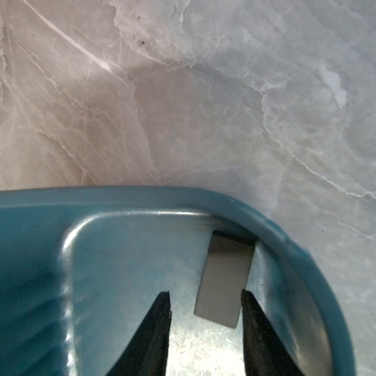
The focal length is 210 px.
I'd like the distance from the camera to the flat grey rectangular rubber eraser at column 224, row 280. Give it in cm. Roughly 11.4 centimeters
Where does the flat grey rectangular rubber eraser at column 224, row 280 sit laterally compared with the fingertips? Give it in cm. 0.9 centimeters to the right
